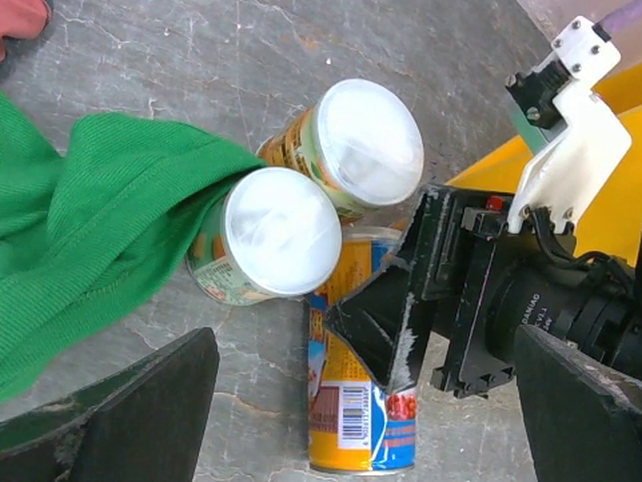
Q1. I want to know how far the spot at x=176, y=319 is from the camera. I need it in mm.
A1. 303 mm

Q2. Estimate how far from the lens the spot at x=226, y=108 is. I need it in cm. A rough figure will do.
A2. 35 cm

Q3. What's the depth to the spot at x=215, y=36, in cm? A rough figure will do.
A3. 36 cm

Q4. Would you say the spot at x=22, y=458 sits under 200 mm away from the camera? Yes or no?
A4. yes

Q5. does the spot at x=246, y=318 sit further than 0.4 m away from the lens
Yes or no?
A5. no

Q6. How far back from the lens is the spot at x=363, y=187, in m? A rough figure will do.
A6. 0.29 m

